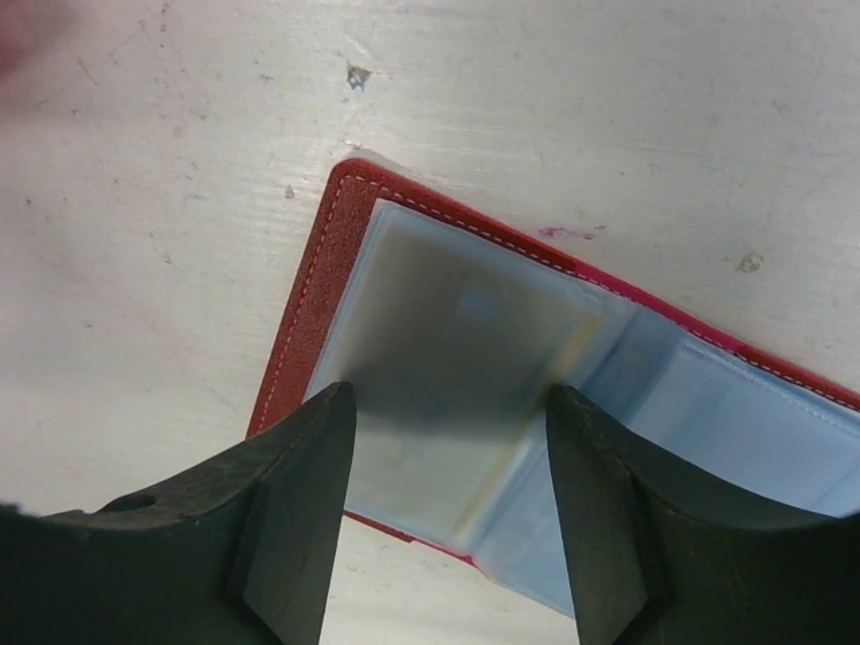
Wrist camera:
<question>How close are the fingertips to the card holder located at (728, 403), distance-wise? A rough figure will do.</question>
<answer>7 centimetres away.</answer>
